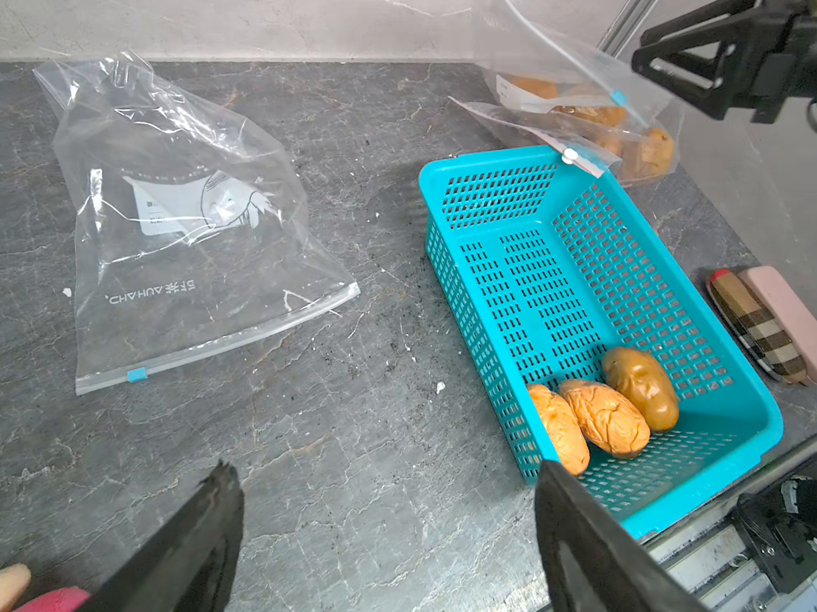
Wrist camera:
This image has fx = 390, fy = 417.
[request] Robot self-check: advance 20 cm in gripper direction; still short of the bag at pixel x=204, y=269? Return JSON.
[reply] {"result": true}
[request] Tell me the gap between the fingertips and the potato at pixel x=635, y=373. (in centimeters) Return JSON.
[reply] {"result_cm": 41.1}
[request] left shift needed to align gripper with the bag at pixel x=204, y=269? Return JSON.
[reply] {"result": true}
